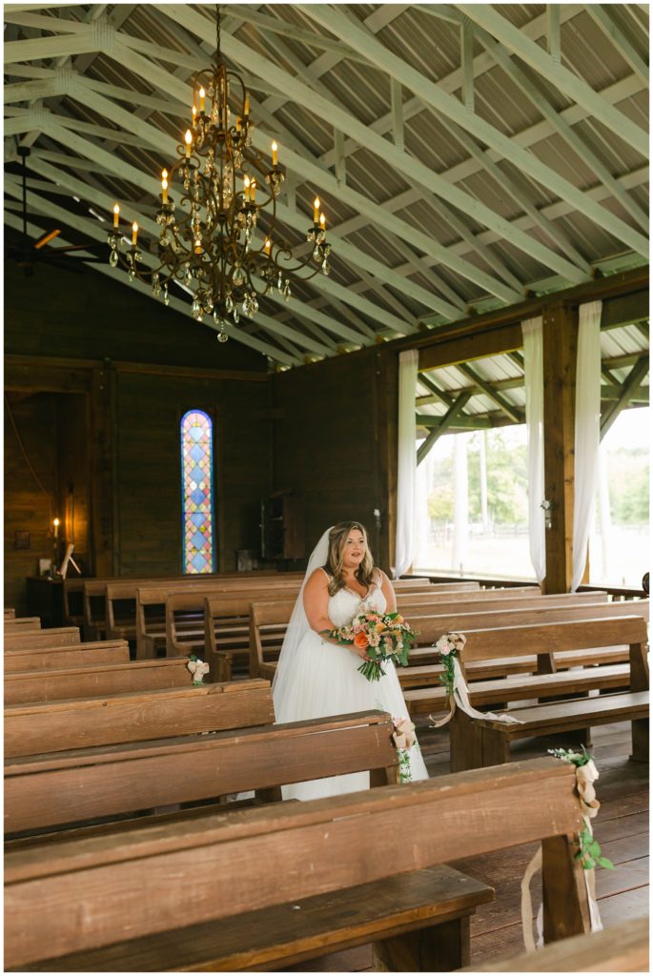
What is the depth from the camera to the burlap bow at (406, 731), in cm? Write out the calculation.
Opposite edges: (404, 718), (404, 749)
Actual span across the view ≈ 9.2 cm
Span in the image = 749 − 718 = 31 px
Focal length ≈ 850 px
Distance from the camera = focal length × actual span / span in the image = 850 × 9.2 / 31 = 252.3 cm
